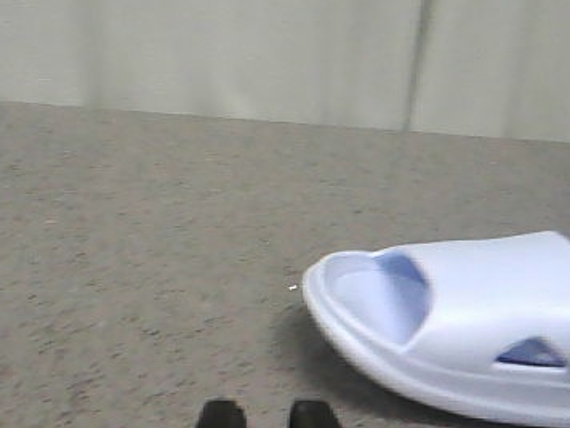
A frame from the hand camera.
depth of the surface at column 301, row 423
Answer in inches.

4.0 in or so.

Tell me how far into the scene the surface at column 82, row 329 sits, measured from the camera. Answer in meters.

Approximately 0.345 m.

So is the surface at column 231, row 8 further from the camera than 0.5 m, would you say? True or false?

true

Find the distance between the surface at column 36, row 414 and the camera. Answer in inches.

Maybe 11.6 in.

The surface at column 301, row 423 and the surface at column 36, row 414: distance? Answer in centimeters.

My estimate is 22.0 cm.

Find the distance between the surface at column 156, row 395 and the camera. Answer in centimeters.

Roughly 31.5 cm.

